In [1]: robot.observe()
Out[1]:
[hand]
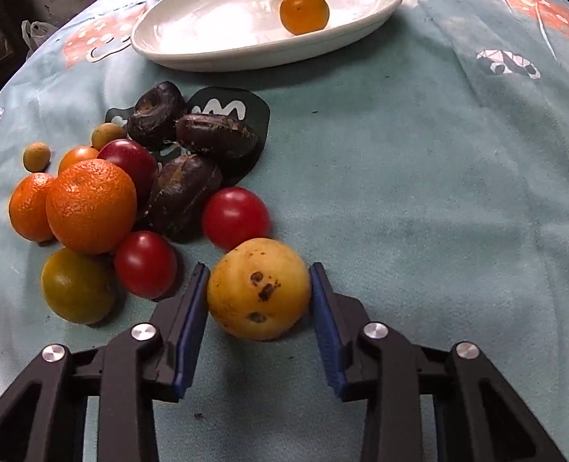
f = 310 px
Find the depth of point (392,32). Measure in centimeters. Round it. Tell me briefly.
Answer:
Roughly 20 cm from the viewpoint.
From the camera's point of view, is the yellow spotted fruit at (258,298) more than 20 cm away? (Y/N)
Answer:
N
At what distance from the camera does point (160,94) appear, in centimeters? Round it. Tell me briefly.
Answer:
The camera is 18 cm from point (160,94).
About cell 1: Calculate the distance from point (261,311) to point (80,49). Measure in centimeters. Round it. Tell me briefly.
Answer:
Around 44 cm.
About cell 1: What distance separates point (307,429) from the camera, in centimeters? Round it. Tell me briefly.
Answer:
Roughly 10 cm.
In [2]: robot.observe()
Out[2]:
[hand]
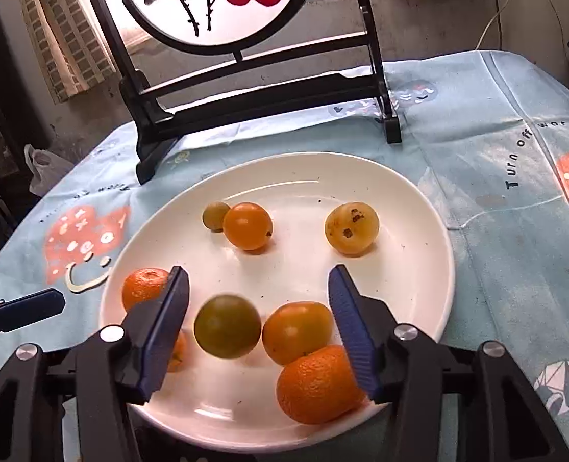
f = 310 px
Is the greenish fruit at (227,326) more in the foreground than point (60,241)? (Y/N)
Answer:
Y
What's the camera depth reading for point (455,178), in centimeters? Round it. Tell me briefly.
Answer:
Estimated at 25 cm.
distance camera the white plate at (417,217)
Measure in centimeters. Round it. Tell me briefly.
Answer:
About 21 cm.
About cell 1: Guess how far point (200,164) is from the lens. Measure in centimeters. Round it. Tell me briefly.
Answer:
I'd estimate 13 cm.
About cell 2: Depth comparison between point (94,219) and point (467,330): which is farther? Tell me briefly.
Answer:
It would be point (94,219).
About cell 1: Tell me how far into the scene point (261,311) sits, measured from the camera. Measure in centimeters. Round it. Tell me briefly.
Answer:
Maybe 10 cm.
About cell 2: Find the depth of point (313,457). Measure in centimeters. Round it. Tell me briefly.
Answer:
Maybe 14 cm.
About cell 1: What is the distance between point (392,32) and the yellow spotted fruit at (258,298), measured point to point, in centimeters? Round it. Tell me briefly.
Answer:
23 cm
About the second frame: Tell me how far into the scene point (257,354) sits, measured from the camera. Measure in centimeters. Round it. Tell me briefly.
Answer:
Roughly 19 cm.
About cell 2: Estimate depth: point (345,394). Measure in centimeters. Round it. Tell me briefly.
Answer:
Roughly 12 cm from the viewpoint.
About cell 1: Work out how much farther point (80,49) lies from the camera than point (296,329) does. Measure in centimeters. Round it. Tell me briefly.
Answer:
Approximately 19 cm.
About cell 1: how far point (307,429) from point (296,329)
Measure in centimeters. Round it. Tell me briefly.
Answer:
roughly 4 cm
